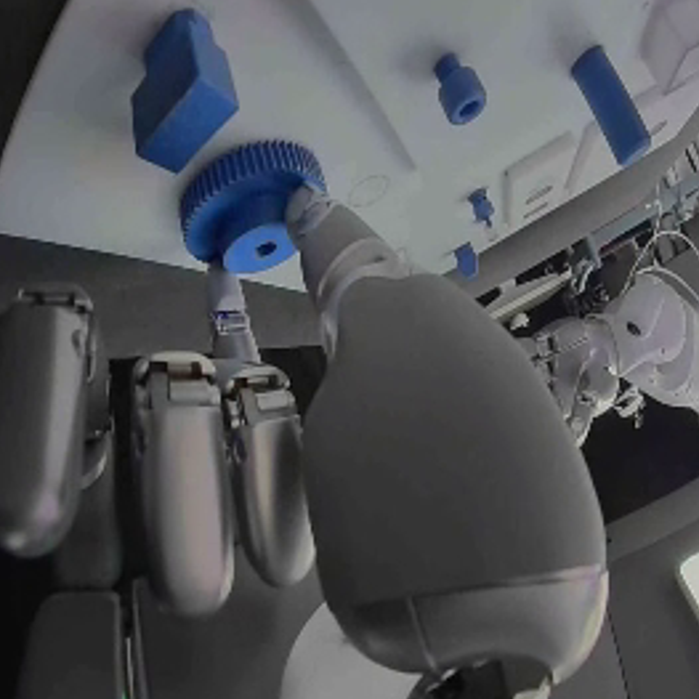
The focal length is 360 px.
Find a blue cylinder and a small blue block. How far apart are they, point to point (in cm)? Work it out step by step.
Blue cylinder: at (596, 78), depth: about 9.7 cm
Small blue block: at (184, 97), depth: about 6.0 cm
Difference across the image: about 13.6 cm
Depth difference = 9.7 - 6.0 = 3.7 cm
Total distance = sqrt(difference across the image^2 + depth difference^2) = sqrt(13.6^2 + 3.7^2) = 14.1 cm
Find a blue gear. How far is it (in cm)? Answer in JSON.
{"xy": [232, 211], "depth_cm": 12.3}
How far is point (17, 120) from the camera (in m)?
0.070
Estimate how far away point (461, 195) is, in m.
0.216
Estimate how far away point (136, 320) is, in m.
0.213
